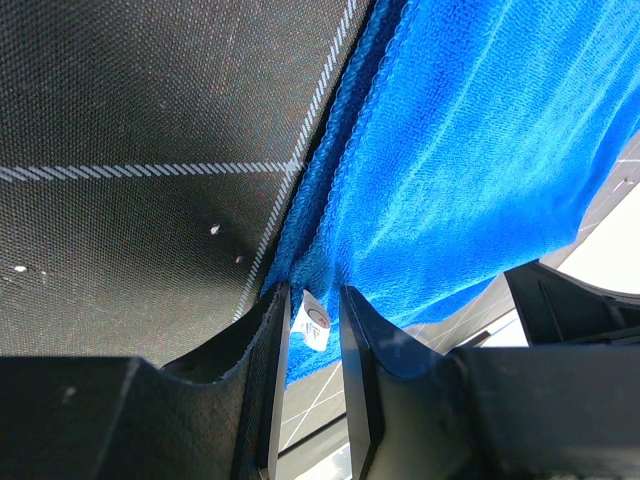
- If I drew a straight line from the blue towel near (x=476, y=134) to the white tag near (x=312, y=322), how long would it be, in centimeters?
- roughly 9.5 centimetres
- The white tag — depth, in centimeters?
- roughly 14.7 centimetres
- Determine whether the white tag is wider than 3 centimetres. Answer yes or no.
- no
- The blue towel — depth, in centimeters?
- roughly 15.1 centimetres
